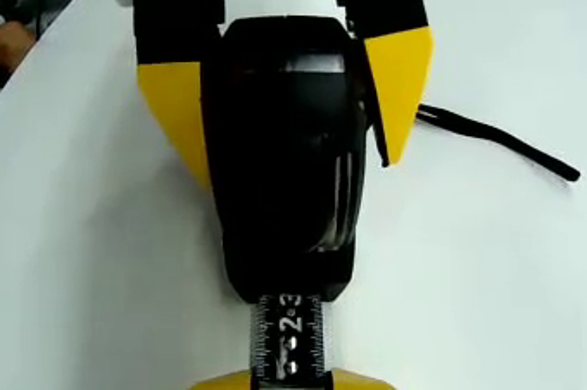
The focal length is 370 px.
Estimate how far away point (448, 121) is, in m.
0.183
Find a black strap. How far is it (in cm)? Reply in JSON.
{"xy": [536, 156], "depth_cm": 17.0}
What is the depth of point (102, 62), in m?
0.237
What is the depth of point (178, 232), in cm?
15.6
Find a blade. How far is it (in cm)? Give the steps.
Location: (290, 335)
Endpoints: (252, 340), (323, 340)
Apparent size = 323 - 252 = 71 px
Actual size ≈ 2.4 cm
Distance = focal length × actual size / apparent size = 370 × 2.4 / 71 = 12.5 cm
